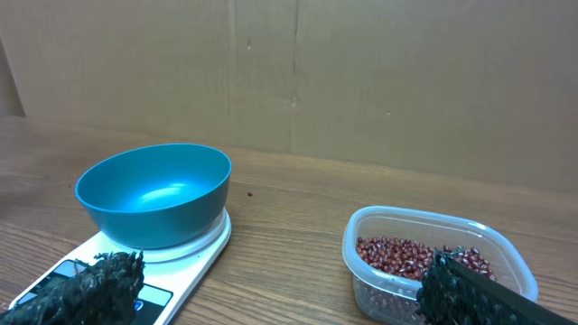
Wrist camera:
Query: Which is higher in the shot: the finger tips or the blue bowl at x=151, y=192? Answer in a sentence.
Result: In the shot, the blue bowl at x=151, y=192 appears higher than the finger tips.
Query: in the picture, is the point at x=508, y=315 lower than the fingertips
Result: Yes.
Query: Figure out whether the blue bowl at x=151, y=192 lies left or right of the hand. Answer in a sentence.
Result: I'd say left.
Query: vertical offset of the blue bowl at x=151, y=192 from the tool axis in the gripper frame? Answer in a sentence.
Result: Shift 134 mm down.
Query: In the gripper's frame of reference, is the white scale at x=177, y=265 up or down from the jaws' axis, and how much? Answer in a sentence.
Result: Go 161 mm down.
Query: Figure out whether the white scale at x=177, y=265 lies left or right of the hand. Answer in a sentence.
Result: I'd say left.
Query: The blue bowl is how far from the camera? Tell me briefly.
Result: 398 mm from the camera.
